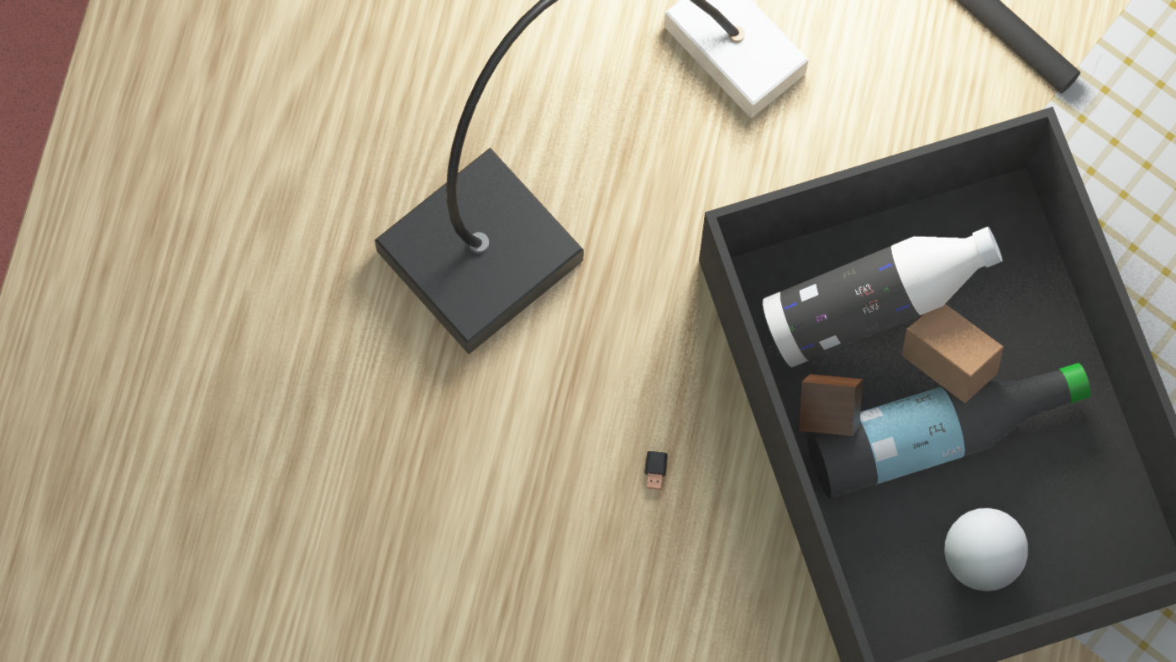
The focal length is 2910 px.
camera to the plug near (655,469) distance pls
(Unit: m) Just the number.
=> 2.39
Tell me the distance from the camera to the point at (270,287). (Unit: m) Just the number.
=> 2.45
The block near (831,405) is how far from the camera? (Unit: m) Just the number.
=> 2.32
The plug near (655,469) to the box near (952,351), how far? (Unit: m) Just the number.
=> 0.26
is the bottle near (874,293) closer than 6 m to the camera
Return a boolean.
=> True
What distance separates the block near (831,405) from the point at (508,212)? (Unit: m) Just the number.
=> 0.33
